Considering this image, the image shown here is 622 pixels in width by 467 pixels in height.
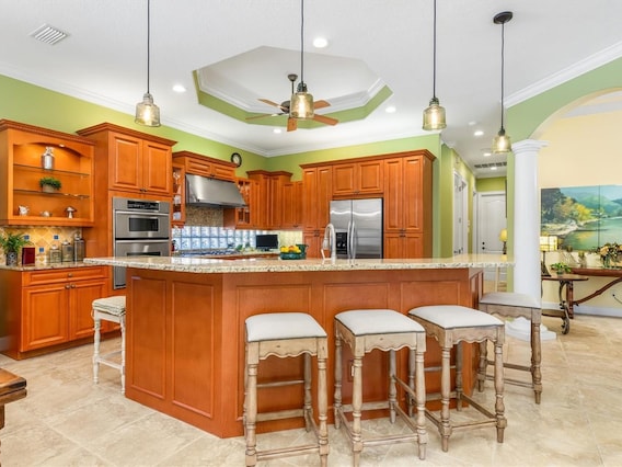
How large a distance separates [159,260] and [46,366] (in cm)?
203

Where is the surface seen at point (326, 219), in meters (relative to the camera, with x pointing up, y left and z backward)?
(0.23, -0.27, -6.09)

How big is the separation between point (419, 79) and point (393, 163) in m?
1.61

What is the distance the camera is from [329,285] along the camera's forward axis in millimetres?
2378

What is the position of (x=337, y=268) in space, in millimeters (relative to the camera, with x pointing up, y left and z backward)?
(-206, -162, -2154)

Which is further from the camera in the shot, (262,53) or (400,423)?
(262,53)

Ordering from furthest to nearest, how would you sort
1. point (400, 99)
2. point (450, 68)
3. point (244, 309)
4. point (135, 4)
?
point (400, 99), point (450, 68), point (135, 4), point (244, 309)

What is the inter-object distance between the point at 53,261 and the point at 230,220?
9.34ft

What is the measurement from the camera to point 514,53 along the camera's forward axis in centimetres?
349

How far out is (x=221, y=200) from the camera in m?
5.89

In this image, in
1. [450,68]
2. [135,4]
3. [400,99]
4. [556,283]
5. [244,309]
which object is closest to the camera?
[244,309]

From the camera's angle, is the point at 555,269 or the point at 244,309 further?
the point at 555,269

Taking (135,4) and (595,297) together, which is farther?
(595,297)

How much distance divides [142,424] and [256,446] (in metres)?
0.82

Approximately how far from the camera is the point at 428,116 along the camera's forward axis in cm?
261

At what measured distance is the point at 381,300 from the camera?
8.07ft

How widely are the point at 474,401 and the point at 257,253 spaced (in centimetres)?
459

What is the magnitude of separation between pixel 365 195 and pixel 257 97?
224 centimetres

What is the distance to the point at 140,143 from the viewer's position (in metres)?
4.54

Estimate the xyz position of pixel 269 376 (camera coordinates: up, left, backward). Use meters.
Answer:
(-0.91, 0.26, -2.30)

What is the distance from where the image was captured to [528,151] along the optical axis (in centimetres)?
427

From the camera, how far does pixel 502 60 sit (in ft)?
11.9

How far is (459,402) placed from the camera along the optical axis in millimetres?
2561
